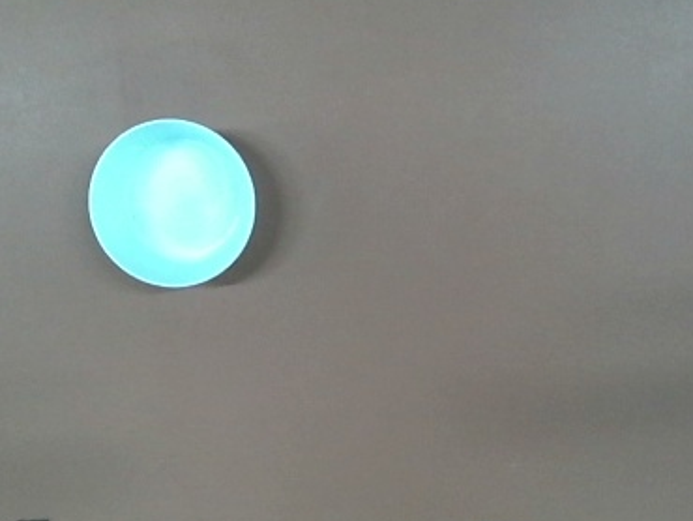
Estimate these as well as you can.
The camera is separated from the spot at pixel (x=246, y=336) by 57.3 cm.
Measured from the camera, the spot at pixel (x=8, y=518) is 59.6 cm away.
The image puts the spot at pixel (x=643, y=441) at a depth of 58.1 cm.
